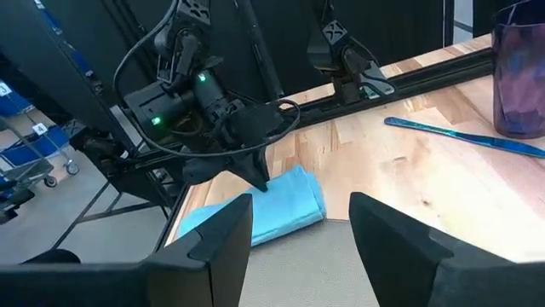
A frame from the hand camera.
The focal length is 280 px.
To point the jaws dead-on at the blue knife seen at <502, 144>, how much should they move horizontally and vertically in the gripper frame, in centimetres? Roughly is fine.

Right by 30 cm / down by 6 cm

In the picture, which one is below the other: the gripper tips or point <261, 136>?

The gripper tips

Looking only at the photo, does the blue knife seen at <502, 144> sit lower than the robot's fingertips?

No

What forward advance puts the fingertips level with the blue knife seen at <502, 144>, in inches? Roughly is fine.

10 in

